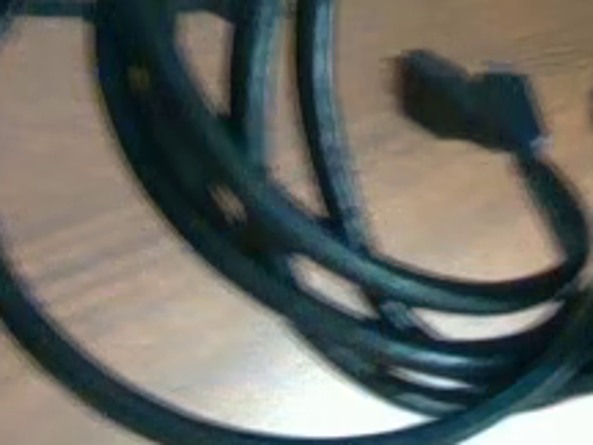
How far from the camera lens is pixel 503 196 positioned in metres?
0.53

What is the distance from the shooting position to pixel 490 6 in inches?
21.61

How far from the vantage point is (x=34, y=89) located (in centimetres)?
40.6

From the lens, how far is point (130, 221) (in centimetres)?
41.5

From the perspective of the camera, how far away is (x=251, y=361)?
1.404 ft

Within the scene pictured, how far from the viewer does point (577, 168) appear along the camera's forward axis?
56.2cm

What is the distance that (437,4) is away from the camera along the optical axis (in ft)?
1.73

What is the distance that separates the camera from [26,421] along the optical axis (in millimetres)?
378

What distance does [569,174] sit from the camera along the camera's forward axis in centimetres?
55.6

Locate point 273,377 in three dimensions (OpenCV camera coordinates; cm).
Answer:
(-1.0, 7.4, 43.2)

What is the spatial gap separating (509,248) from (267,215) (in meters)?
0.41

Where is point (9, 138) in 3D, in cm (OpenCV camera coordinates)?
(-11.5, -3.4, 39.8)

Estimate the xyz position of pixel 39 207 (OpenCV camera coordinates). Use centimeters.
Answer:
(-10.4, -0.6, 39.8)
